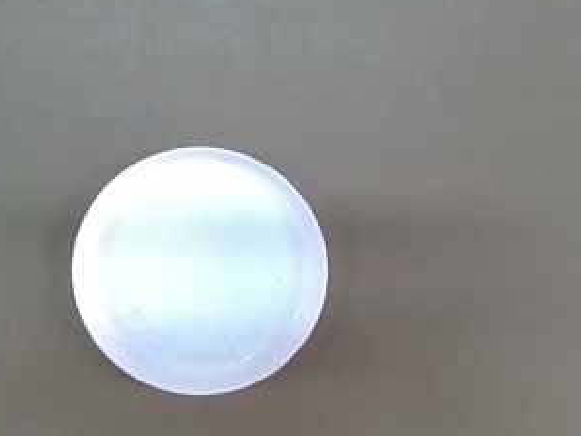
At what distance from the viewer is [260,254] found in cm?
55.6

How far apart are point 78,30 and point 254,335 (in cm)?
25.4

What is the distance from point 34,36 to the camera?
1.730 feet

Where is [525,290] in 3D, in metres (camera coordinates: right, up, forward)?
(0.181, -0.057, 0.586)

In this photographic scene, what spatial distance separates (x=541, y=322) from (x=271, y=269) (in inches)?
8.49

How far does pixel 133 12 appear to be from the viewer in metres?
0.531

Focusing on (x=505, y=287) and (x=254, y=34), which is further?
(x=505, y=287)

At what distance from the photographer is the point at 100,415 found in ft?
1.874

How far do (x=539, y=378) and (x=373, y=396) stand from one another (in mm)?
133

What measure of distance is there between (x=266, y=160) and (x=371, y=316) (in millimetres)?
144

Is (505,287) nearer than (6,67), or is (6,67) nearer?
(6,67)

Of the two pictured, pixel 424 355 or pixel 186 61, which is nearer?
pixel 186 61

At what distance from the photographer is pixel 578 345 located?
0.597 metres

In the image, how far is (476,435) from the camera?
1.969ft

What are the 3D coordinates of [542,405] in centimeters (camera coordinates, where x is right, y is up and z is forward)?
(20.1, -15.1, 60.2)

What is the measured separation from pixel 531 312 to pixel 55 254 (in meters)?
0.365

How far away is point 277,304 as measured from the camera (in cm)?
56.2

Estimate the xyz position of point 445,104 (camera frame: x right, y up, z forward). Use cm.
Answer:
(11.2, 8.2, 56.0)

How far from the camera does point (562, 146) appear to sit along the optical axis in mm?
573

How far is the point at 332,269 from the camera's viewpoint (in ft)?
1.872

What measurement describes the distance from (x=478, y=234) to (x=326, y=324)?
0.438 feet
